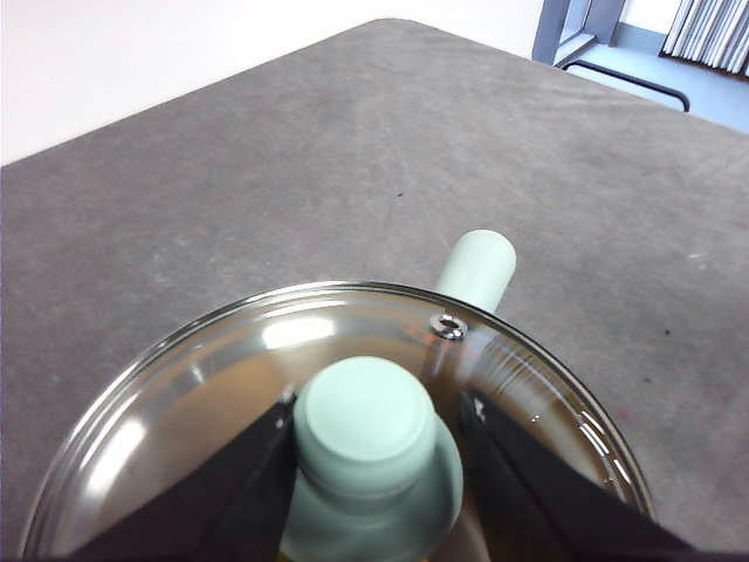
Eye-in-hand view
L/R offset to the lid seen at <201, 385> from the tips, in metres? left: 0.053
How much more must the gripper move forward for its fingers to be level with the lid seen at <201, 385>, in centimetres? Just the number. 2.0
